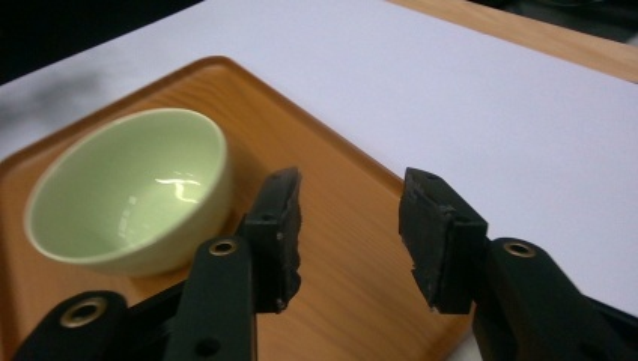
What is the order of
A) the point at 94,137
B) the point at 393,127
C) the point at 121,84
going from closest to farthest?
1. the point at 94,137
2. the point at 393,127
3. the point at 121,84

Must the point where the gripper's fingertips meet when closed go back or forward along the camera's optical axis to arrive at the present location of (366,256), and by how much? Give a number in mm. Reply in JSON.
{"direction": "forward", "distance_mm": 103}

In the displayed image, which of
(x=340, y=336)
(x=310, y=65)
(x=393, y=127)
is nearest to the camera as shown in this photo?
(x=340, y=336)

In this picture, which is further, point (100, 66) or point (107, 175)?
point (100, 66)

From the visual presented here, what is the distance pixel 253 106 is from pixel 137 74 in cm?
19.2

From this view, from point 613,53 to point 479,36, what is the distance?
0.134 m

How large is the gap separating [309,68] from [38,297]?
314 mm

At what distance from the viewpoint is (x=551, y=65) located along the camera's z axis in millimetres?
317

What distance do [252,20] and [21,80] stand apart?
32.5 centimetres

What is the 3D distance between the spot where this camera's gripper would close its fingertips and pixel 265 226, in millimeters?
45

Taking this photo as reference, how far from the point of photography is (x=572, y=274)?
19.2cm

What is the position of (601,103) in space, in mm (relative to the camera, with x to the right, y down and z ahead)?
(240, -66, 276)

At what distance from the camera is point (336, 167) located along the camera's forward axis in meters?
0.267

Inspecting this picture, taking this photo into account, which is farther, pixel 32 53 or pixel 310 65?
pixel 32 53

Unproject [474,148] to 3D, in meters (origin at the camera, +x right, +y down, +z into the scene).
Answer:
(0.127, -0.026, 0.264)

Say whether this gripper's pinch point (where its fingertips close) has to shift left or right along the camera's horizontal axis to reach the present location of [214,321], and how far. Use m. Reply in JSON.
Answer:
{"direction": "left", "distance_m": 0.025}

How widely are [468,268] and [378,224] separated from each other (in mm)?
155

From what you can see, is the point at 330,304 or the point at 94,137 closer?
the point at 330,304

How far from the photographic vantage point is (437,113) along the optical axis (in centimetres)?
29.6

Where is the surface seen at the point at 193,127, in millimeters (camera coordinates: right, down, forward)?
(-94, -40, 246)

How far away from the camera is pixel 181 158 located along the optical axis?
26.7 cm

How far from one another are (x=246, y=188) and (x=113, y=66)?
0.320 meters

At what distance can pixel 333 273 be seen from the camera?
21.1 centimetres

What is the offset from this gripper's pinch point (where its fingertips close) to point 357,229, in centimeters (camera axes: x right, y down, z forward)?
(1.8, 2.8, 11.7)

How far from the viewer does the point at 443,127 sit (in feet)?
0.930

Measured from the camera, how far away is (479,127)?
0.278m

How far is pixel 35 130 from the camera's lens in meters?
0.365
